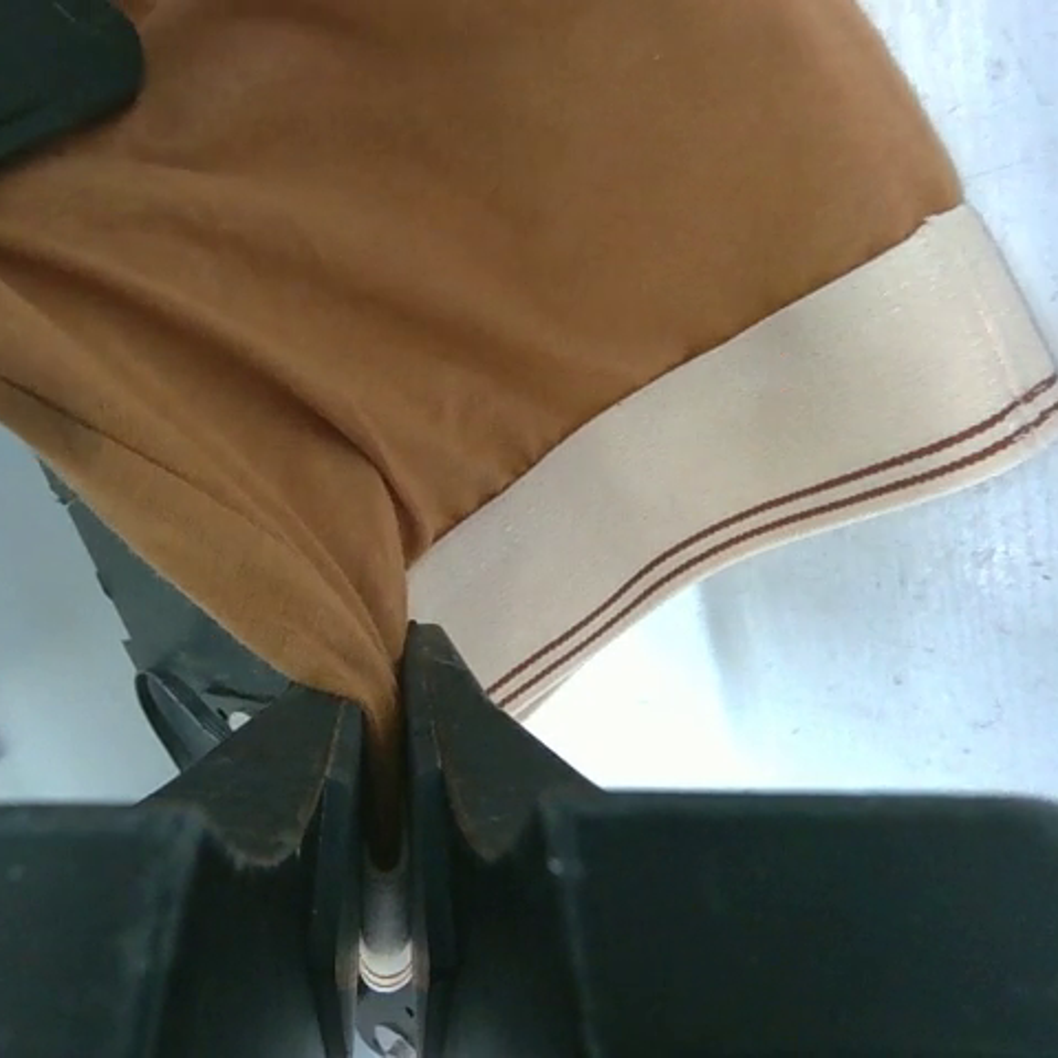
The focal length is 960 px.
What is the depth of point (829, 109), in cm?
13.2
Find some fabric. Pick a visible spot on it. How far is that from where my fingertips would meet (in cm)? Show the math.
Where the fingertips would meet: at (383, 645), depth ≈ 14.9 cm
Fabric: at (380, 285), depth ≈ 14.3 cm
Forward = object depth − fingertip depth = 14.3 − 14.9 = -0.6 cm
Right of the fingertips ≈ 0.0 cm
Down from the fingertips ≈ -5.5 cm
Distance = √(forward² + right² + down²) = √((-0.6)² + 0.0² + (-5.5)²) = 5.5 cm
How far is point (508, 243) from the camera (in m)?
0.15
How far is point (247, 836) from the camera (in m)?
0.07
